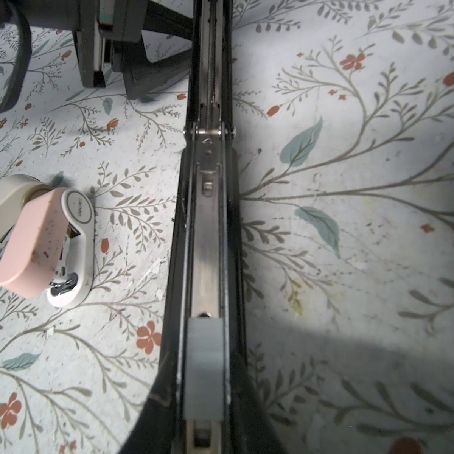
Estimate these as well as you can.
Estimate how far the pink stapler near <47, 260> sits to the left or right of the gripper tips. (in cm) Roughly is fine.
I'd say 8cm left.
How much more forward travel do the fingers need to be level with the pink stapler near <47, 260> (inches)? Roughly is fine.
Approx. 2in.
